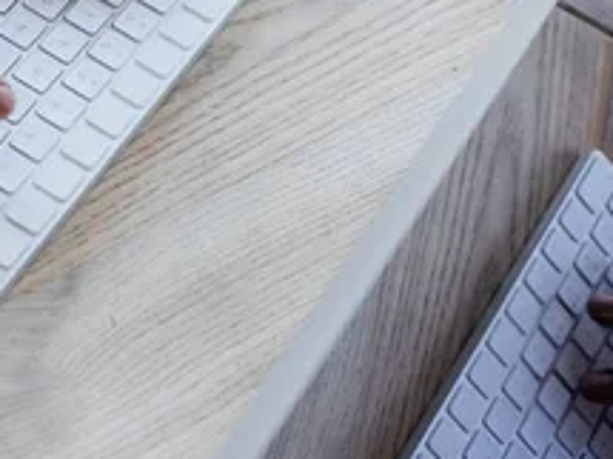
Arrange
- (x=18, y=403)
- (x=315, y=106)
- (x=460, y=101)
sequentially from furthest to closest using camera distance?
(x=315, y=106) → (x=18, y=403) → (x=460, y=101)

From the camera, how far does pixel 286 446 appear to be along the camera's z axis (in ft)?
1.69

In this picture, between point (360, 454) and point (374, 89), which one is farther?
point (374, 89)

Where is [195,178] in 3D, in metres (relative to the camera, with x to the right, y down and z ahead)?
(-0.06, -0.03, 0.58)

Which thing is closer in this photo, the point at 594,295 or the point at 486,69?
the point at 486,69

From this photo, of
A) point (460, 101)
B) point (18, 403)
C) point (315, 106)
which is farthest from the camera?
point (315, 106)

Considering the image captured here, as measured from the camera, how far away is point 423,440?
0.51 meters

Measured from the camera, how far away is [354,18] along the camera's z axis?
0.64m

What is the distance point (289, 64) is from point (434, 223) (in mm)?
128

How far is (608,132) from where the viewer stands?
61 centimetres

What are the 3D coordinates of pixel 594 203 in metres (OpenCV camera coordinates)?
(0.15, -0.01, 0.58)

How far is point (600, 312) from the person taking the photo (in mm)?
556

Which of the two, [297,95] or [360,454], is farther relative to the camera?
[297,95]

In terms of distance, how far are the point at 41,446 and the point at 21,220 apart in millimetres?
108

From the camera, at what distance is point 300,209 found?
0.58 meters

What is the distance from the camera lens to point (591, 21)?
0.64m

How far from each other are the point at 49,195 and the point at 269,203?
0.11 meters

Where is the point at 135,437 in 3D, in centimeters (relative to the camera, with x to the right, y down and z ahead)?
(-8, 10, 52)

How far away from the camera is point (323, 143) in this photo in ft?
1.97

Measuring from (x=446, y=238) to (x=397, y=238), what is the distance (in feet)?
0.63

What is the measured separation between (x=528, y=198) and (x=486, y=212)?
24mm

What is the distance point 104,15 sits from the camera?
23.6 inches
